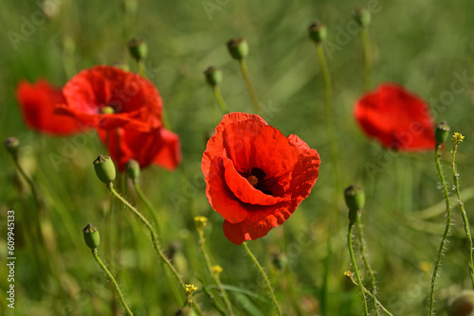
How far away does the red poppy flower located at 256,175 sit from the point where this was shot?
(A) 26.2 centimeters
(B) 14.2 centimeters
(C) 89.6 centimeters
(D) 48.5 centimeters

(D)

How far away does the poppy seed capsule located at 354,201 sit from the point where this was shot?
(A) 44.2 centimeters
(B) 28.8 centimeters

(A)

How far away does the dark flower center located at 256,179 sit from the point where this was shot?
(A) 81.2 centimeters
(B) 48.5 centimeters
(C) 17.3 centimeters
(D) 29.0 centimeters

(B)

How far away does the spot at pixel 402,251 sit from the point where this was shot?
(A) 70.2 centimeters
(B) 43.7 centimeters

(A)

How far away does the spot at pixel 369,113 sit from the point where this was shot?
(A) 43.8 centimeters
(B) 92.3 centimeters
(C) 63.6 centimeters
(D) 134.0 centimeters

(C)

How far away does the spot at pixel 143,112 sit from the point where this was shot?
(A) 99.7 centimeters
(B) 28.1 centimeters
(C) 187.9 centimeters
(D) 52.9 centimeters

(D)

